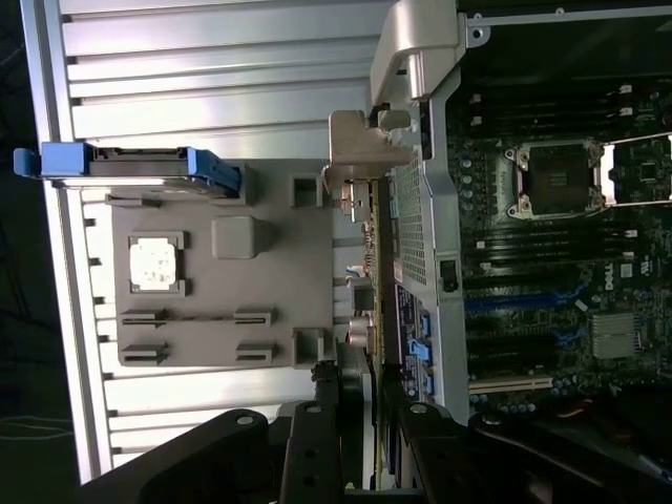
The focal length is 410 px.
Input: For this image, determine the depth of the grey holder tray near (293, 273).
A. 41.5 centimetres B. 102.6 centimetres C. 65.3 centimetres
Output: A. 41.5 centimetres
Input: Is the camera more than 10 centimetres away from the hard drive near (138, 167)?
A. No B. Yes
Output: B. Yes
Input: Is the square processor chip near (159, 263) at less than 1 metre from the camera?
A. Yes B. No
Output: A. Yes
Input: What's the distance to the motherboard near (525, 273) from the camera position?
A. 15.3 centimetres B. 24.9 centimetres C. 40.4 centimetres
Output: C. 40.4 centimetres
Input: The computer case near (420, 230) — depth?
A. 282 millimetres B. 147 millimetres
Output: A. 282 millimetres
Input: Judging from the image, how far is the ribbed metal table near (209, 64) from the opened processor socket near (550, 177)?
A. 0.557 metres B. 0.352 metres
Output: B. 0.352 metres
